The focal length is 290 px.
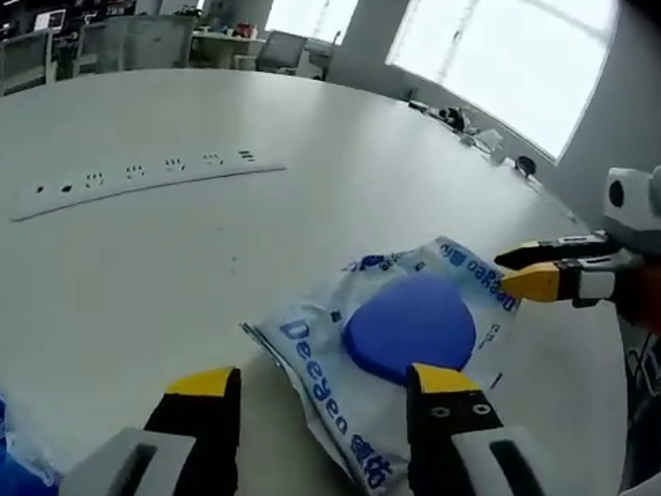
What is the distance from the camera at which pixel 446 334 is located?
172 millimetres

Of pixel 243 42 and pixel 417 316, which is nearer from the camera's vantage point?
pixel 417 316

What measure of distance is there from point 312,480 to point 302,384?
53 mm

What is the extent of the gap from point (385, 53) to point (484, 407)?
287.6 cm

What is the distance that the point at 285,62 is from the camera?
7.590 feet

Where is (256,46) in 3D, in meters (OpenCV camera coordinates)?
(-0.808, -2.221, 2.495)

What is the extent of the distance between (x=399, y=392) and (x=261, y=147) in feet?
0.99

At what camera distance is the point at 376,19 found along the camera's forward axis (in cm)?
211.3

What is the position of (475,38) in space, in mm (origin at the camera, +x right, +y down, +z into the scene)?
(1185, -1684, 1616)

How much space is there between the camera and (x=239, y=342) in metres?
0.14

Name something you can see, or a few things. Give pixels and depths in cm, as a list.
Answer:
- packet [385, 358]: 14.6 cm
- table [125, 275]: 14.3 cm

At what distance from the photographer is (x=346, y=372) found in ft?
0.45

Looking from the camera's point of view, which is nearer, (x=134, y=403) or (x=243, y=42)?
(x=134, y=403)

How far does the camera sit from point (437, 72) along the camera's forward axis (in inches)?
77.49

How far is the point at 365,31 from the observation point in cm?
224.7

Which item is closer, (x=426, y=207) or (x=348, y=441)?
(x=348, y=441)

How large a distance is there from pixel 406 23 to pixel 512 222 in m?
2.52

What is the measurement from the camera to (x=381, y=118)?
711 mm
